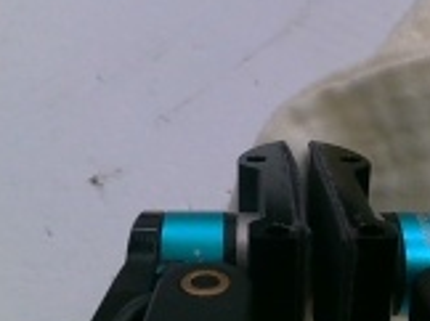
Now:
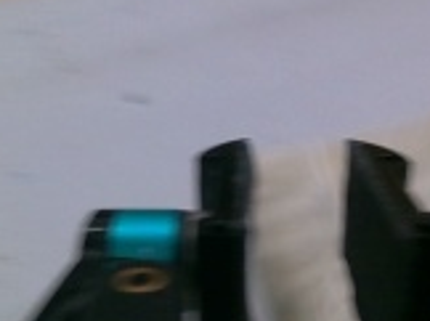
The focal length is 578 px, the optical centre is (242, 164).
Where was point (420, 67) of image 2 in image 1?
out of view
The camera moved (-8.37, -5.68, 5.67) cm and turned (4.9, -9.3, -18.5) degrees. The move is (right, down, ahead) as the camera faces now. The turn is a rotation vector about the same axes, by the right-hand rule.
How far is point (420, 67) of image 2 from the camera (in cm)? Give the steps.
In image 1: out of view, so can't triangulate
Estimated depth ≈ 28.8 cm
